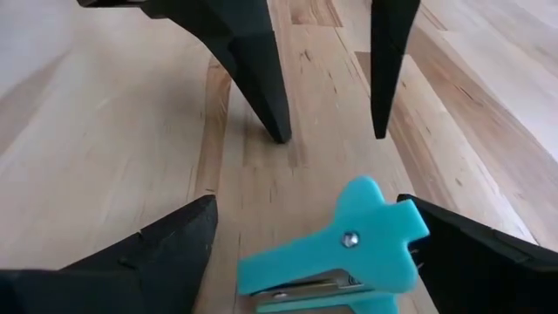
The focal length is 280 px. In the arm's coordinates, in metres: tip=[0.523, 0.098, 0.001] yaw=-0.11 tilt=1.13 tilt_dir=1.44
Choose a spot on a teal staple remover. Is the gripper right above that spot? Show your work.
Teal staple remover: pixel (336, 253)
Where the gripper would land: (310, 217)
Error right in the picture ≈ 0.001 m
Error up in the picture ≈ -0.029 m
Picture right, in the arm's axes = (cos(yaw), sin(yaw)) = (cos(-0.11), sin(-0.11)) = (0.994, -0.110)
Picture up, in the arm's axes = (-sin(yaw), cos(yaw)) = (0.110, 0.994)
Move = error right * picture right + error up * picture up = 0.001 * (0.994, -0.110) + (-0.029) * (0.110, 0.994) = (-0.002, -0.029) m
New position = tip + move = (0.523, 0.098) + (-0.002, -0.029) = (0.521, 0.069) m
Length of the move = sqrt((-0.002)^2 + (-0.029)^2) = 0.029 m
Lined up (within 0.02 m)? 0.029 >= 0.02, so no
